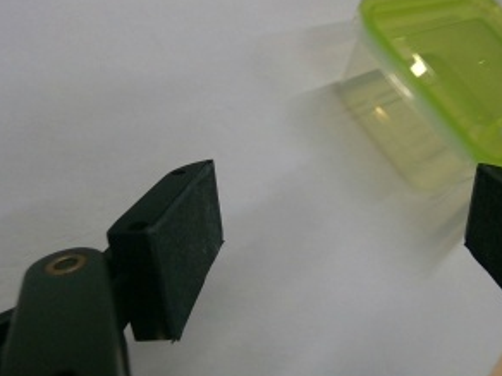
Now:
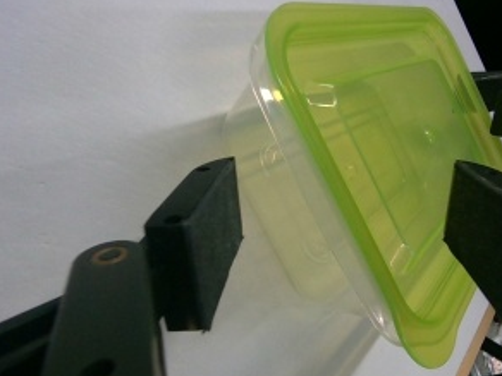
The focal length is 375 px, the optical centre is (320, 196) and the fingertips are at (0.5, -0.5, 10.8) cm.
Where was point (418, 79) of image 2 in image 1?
[469, 30]
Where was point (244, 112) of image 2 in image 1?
[351, 76]
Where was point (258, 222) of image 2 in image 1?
[372, 142]
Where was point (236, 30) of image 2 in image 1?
[337, 33]
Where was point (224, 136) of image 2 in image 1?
[341, 93]
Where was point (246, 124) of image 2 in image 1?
[356, 85]
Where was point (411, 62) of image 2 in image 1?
[462, 20]
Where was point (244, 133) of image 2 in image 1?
[355, 90]
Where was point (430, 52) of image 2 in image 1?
[476, 13]
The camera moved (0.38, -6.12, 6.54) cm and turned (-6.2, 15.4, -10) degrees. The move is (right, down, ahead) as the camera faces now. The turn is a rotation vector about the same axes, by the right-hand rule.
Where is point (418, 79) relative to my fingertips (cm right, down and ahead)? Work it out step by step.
Match in image 1: (469, 30)
Lens distortion: small
With the camera's turn undone = (469, 30) rotated by (6.2, -15.4, 10) degrees = (395, 14)
Shift in y = 14 - 79 = -65 px
Pixels from centre = 14 - 196 = -182 px
Depth = (focal length × move down - pixels from centre × move ahead) / shift = (375 × (-6.12) - (-182) × 6.54) / (-65) = (-2295 - (-1190.28)) / (-65) = -1104.72 / (-65) = 17.0 cm
Right of the camera = (x - centre x) × depth / focal length = (418 - 320) × 17.0 / 375 = 4.4 cm
Down from the camera = (y - centre y) × depth / focal length = (79 - 196) × 17.0 / 375 = -5.3 cm
From the fingertips = (right, down, depth) - fingertips = (4.4, -5.3, 17.0) - (0.5, -0.5, 10.8) = (3.9, -4.8, 6.2) cm
Would closing now pinch that exact spot? no
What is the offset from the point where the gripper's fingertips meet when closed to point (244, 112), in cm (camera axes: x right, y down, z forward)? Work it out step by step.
Match in image 1: (351, 76)
Lens distortion: small
With the camera's turn undone = (351, 76) rotated by (6.2, -15.4, 10) degrees = (274, 27)
Shift in y = 27 - 112 = -85 px
Pixels from centre = 27 - 196 = -169 px
Depth = (focal length × move down - pixels from centre × move ahead) / shift = (375 × (-6.12) - (-169) × 6.54) / (-85) = (-2295 - (-1105.26)) / (-85) = -1189.74 / (-85) = 14.0 cm
Right of the camera = (x - centre x) × depth / focal length = (244 - 320) × 14.0 / 375 = -2.8 cm
Down from the camera = (y - centre y) × depth / focal length = (112 - 196) × 14.0 / 375 = -3.1 cm
From the fingertips = (right, down, depth) - fingertips = (-2.8, -3.1, 14.0) - (0.5, -0.5, 10.8) = (-3.3, -2.6, 3.2) cm
Would closing now pinch that exact spot? no
